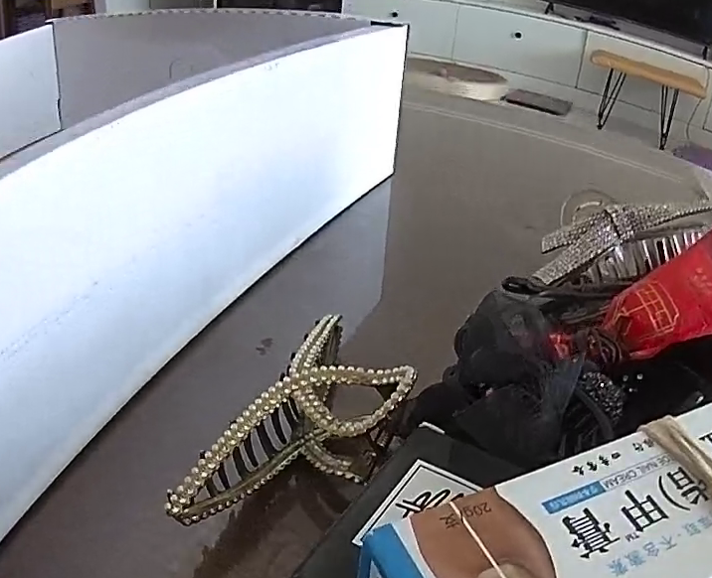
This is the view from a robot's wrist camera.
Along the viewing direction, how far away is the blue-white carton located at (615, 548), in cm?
I'd say 10.6 cm.
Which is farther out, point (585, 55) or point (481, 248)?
Point (585, 55), I'd say.
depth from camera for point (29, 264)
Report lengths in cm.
I'd say 14.8 cm.
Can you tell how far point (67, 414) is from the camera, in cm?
It's 17.4 cm away.
